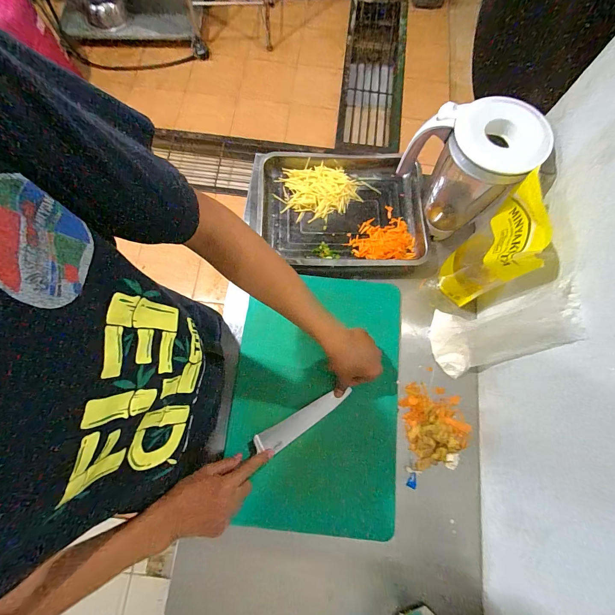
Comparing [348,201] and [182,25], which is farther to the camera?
[182,25]

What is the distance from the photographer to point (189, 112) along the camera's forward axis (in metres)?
1.726

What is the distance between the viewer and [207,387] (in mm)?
542

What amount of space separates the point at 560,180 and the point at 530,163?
0.194 feet

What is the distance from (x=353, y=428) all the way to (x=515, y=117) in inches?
21.43

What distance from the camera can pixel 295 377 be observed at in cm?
57.3

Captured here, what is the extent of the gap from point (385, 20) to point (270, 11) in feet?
2.080

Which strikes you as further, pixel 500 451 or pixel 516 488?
pixel 500 451

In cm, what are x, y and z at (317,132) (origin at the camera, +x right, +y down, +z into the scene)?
(5.8, -96.2, 171.0)

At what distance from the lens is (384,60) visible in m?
1.863

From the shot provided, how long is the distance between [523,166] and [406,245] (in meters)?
0.241

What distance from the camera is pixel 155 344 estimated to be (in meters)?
0.315

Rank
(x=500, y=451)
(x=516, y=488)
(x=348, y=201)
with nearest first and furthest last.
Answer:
(x=516, y=488)
(x=500, y=451)
(x=348, y=201)

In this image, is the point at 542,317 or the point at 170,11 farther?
the point at 170,11

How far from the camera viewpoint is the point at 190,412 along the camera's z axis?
380 millimetres

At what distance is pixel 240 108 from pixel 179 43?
41.3 cm

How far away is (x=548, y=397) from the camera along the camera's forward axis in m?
0.413

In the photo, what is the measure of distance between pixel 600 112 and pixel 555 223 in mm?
137

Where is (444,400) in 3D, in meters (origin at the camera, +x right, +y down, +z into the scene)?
(0.251, 0.171, 0.570)

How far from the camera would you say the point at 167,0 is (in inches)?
61.54

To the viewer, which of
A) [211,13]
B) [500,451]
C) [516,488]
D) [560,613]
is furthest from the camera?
[211,13]

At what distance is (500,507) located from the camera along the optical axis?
1.536 feet

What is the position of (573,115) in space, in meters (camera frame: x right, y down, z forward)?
(0.366, -0.263, 0.426)
